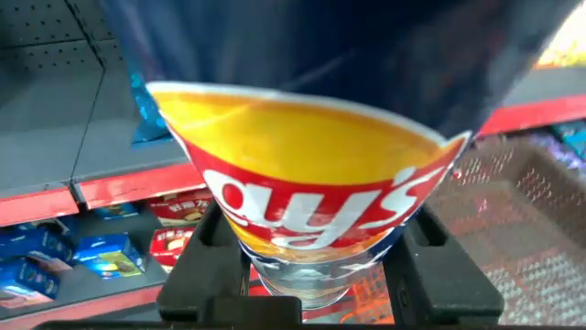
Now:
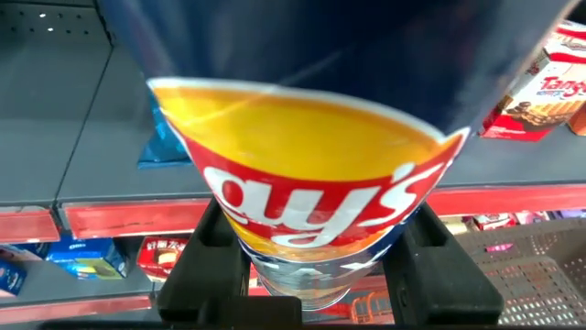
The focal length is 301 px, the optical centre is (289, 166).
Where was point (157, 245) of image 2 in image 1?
[166, 235]
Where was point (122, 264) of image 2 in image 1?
[139, 259]
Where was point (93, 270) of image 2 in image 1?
[115, 267]
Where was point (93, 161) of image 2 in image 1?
[97, 149]
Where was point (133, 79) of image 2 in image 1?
[122, 88]
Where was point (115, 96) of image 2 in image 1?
[110, 103]
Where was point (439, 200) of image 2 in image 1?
hidden
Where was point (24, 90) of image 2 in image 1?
[39, 110]
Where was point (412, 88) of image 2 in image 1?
on the gripper
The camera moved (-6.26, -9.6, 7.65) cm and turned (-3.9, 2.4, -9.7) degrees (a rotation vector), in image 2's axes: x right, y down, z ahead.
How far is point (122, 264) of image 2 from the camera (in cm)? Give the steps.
Match in image 1: (139, 259)
Lens distortion: small
Without the rotation = (139, 259) rotated by (3.9, -2.4, 9.7) degrees = (113, 211)
Parallax in y = 211 − 264 = -53 px
Pixels from centre = 211 − 166 = 45 px
Depth = (focal length × move down − pixels from centre × move ahead) ÷ parallax = (301 × (-9.6) − 45 × 7.65) ÷ (-53) = (-2889.6 − 344.25) ÷ (-53) = -3233.85 ÷ (-53) = 61.0 cm
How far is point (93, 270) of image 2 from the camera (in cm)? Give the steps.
Match in image 1: (115, 267)
Lens distortion: small
Without the rotation = (115, 267) rotated by (3.9, -2.4, 9.7) degrees = (88, 215)
Parallax in y = 215 − 270 = -55 px
Pixels from centre = 215 − 166 = 49 px
Depth = (focal length × move down − pixels from centre × move ahead) ÷ parallax = (301 × (-9.6) − 49 × 7.65) ÷ (-55) = (-2889.6 − 374.85) ÷ (-55) = -3264.45 ÷ (-55) = 59.4 cm
